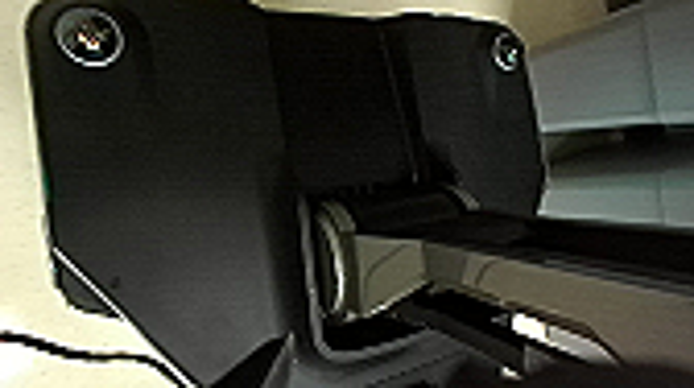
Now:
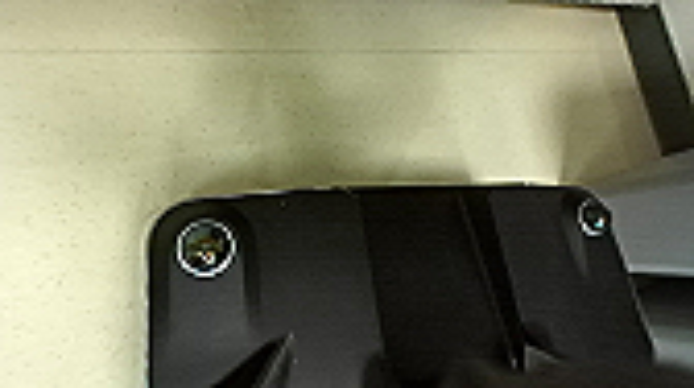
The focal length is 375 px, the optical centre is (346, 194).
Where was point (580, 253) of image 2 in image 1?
[490, 86]
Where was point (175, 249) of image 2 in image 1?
[55, 33]
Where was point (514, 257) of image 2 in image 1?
[424, 83]
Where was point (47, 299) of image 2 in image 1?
out of view
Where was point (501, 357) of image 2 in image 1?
[405, 174]
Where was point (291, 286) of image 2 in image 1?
[189, 87]
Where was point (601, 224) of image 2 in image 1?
[513, 57]
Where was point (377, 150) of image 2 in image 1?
[311, 1]
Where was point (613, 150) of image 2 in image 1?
[559, 21]
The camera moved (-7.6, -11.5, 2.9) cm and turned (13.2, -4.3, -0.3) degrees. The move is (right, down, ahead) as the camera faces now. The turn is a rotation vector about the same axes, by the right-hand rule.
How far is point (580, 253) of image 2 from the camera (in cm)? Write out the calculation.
In image 1: (490, 86)
Lens distortion: small
Corrected for the turn = (490, 86) rotated by (-13.2, 4.3, 0.3) degrees = (517, 174)
Disparity in y = 174 - 253 = -79 px
Pixels from centre = 174 - 194 = -20 px
Depth = (focal length * move down - pixels from centre * move ahead) / disparity = (375 * (-11.5) - (-20) * 2.9) / (-79) = (-4312.5 - (-58)) / (-79) = -4254.5 / (-79) = 53.9 cm
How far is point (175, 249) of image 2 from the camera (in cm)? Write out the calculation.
In image 1: (55, 33)
Lens distortion: small
Corrected for the turn = (55, 33) rotated by (-13.2, 4.3, 0.3) degrees = (115, 132)
Disparity in y = 132 - 249 = -117 px
Pixels from centre = 132 - 194 = -62 px
Depth = (focal length * move down - pixels from centre * move ahead) / disparity = (375 * (-11.5) - (-62) * 2.9) / (-117) = (-4312.5 - (-179.8)) / (-117) = -4132.7 / (-117) = 35.3 cm
